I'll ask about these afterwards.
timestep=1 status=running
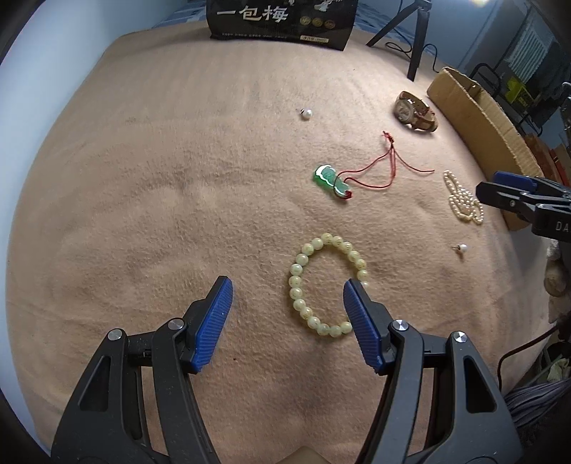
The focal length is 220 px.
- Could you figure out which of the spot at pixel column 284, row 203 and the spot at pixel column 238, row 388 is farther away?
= spot at pixel column 284, row 203
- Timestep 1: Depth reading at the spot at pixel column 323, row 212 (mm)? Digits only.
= 153
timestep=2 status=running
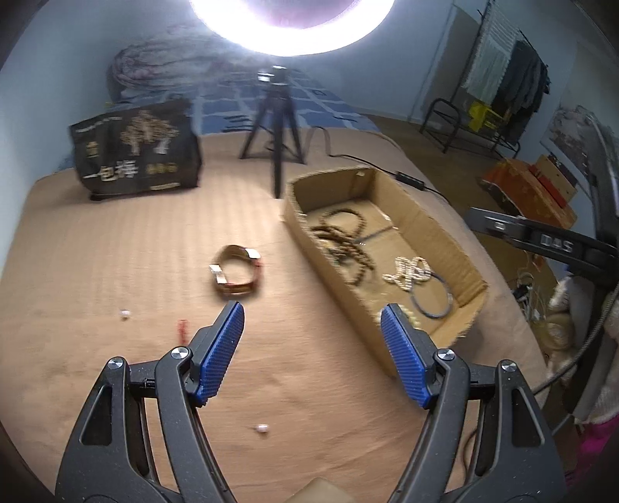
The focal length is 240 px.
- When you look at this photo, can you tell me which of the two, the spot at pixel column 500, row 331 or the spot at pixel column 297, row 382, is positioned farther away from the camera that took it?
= spot at pixel column 500, row 331
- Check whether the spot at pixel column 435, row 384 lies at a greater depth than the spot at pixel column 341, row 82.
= Nope
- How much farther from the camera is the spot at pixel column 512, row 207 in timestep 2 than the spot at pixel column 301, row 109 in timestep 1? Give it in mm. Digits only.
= 965
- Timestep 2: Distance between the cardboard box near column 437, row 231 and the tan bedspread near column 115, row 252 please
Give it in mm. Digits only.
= 453
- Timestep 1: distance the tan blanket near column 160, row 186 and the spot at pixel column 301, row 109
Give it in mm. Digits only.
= 145
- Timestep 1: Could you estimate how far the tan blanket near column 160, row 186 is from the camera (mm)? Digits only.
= 145
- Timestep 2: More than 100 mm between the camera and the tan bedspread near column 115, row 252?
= Yep
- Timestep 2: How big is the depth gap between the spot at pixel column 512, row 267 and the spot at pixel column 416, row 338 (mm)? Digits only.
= 789
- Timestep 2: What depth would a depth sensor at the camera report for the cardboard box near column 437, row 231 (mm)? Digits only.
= 304
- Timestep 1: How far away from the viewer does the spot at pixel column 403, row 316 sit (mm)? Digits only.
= 132
